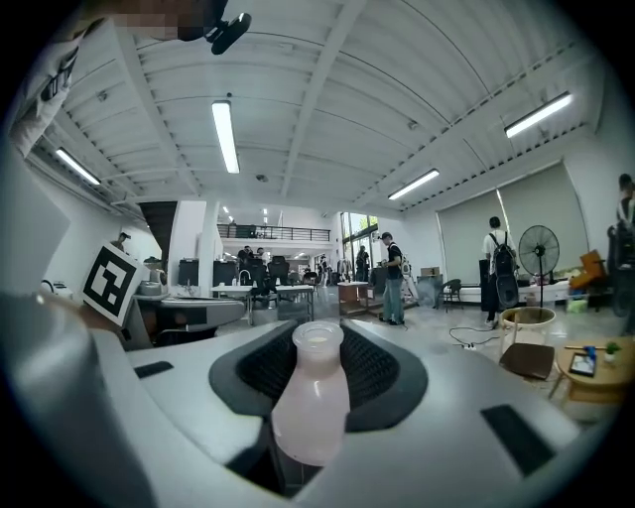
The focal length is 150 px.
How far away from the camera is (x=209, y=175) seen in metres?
2.818

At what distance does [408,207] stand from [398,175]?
249.6cm

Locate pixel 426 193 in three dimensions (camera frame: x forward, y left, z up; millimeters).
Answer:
(3927, -3344, 1658)

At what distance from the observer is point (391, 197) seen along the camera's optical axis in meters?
3.437

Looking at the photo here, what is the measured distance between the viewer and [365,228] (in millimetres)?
6273

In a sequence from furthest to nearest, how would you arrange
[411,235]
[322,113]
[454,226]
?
[411,235] → [454,226] → [322,113]

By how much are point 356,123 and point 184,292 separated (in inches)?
167.96

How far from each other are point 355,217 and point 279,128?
5.102 meters

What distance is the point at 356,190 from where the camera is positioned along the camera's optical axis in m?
3.926

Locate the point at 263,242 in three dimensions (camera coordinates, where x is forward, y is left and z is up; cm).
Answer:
(587.2, 221.7, 19.8)

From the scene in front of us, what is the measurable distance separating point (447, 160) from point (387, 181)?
149.2 centimetres

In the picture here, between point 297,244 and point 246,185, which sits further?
point 297,244

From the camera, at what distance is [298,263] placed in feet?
20.477

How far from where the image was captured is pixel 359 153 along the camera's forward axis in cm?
253.4

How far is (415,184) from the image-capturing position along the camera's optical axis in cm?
274.8

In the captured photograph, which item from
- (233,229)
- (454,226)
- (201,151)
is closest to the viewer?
(201,151)

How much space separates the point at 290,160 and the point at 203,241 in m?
2.682

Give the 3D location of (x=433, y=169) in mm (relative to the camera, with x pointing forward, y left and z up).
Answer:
(2309, -2239, 1527)

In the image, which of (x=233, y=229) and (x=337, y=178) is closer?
(x=337, y=178)

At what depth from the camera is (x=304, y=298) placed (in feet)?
13.275

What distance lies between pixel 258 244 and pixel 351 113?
17.630ft

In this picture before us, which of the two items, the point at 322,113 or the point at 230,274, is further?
the point at 230,274

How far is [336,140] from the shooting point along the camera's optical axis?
2.246 meters
